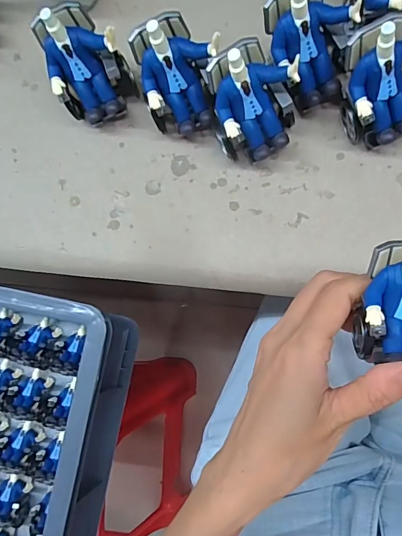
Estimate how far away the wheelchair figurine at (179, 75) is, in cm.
25.7
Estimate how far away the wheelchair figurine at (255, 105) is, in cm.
25.0
